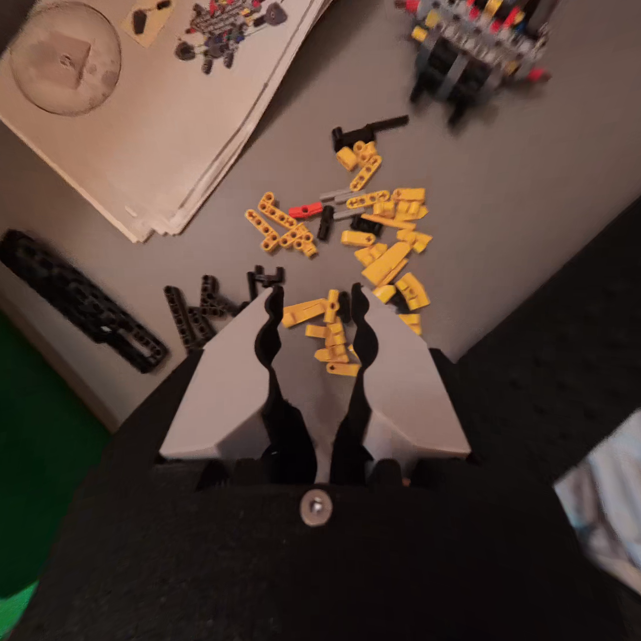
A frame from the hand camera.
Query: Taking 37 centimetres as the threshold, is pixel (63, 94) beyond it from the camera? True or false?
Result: false
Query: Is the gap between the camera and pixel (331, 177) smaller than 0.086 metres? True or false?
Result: false
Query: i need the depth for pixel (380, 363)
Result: It's 8.8 centimetres away.
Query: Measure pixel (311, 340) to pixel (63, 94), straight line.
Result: My estimate is 26.4 centimetres.
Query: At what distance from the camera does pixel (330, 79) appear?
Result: It's about 20.1 centimetres away.
